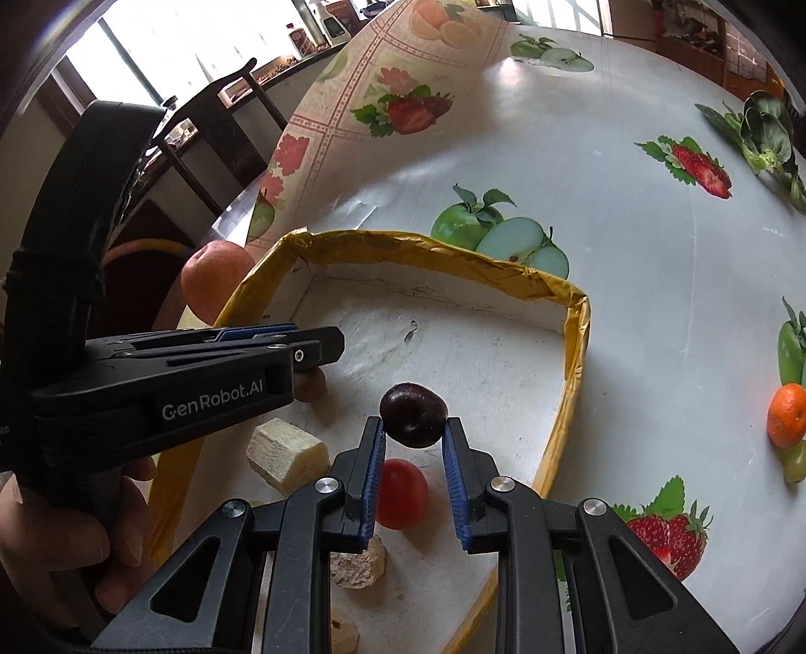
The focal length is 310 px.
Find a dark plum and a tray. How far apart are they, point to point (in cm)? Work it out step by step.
Dark plum: at (413, 414), depth ≈ 11.6 cm
Tray: at (572, 351), depth ≈ 11.5 cm
Gap across the image ≈ 6.9 cm
Depth gap = 11.6 − 11.5 = 0.1 cm
Straight-line distance = √(gap across the image² + depth gap²) = √(6.9² + 0.1²) = 6.9 cm
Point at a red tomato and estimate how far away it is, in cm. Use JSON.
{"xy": [400, 496], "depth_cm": 11.5}
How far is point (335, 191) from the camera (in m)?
0.241
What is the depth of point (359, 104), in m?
0.226
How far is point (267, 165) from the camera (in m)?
0.854
